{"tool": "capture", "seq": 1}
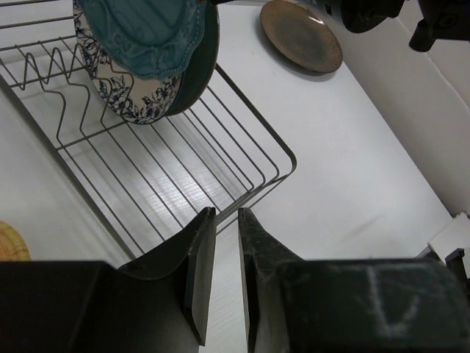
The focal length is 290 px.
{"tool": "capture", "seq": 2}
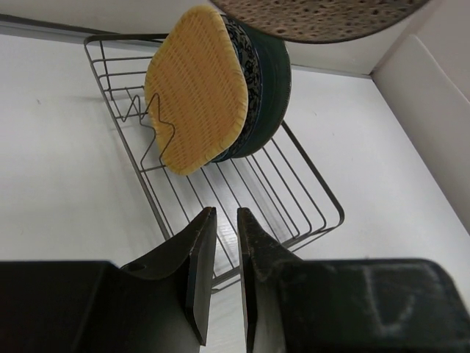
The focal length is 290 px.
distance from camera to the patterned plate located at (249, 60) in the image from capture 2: 14.6in
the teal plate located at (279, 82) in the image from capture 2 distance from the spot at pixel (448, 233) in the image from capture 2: 22.3in
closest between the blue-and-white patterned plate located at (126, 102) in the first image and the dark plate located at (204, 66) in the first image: the dark plate
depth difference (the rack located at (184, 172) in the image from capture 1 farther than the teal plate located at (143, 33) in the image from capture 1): 5.2in
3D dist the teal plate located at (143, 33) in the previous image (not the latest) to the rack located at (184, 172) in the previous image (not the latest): 7.8in
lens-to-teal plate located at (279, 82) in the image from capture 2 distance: 15.3in
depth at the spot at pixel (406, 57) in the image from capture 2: 33.1in
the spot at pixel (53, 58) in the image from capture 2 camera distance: 20.2in
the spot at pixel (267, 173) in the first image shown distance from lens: 20.0in
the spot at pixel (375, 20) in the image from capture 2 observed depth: 8.0in
